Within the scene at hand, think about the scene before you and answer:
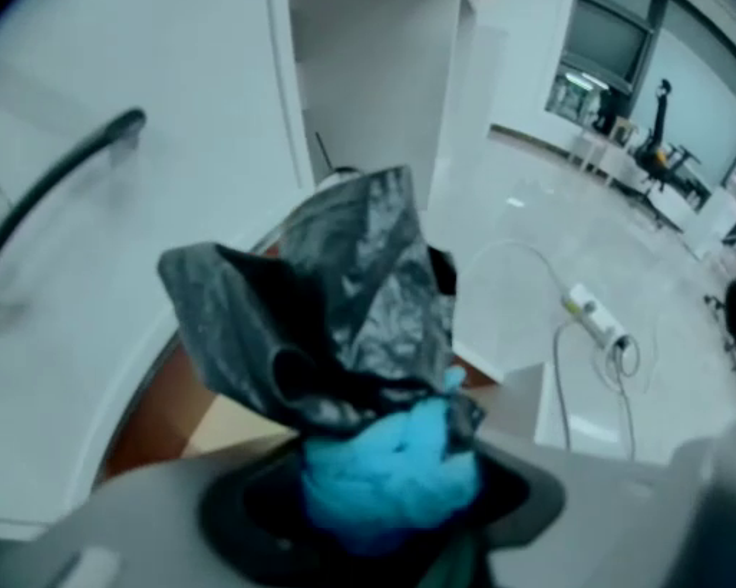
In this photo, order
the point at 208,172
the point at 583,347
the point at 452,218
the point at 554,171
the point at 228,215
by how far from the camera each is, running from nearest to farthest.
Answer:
the point at 208,172, the point at 228,215, the point at 583,347, the point at 452,218, the point at 554,171

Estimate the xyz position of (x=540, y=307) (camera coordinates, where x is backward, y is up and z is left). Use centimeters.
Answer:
(-41.5, -2.2, -39.9)

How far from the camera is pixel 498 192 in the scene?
777mm

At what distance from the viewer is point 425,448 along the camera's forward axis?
0.166ft

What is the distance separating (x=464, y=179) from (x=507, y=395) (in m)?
0.923

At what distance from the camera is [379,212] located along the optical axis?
68 mm

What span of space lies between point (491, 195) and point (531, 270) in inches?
16.44

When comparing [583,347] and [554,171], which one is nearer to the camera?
[583,347]

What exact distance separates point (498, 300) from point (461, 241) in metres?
0.205

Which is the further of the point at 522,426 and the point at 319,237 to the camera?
the point at 522,426

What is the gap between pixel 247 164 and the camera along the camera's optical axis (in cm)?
12.0

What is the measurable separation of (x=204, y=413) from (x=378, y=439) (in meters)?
0.253

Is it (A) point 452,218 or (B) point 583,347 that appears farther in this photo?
(A) point 452,218

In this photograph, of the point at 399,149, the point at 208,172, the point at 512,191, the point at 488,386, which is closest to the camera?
the point at 208,172

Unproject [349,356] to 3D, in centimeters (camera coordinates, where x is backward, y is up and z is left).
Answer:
(-6.0, -1.8, 0.6)

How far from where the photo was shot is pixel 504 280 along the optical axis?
468mm

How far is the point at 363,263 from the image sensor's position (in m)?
0.065

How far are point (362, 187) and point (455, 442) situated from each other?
9.0cm

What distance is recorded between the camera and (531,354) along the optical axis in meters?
0.345

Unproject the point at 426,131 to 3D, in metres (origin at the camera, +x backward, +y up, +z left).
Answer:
(-0.489, 0.427, -0.144)

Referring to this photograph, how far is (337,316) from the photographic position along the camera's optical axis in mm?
62

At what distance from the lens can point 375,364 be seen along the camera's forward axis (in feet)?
0.204

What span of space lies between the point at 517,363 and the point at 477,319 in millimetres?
117
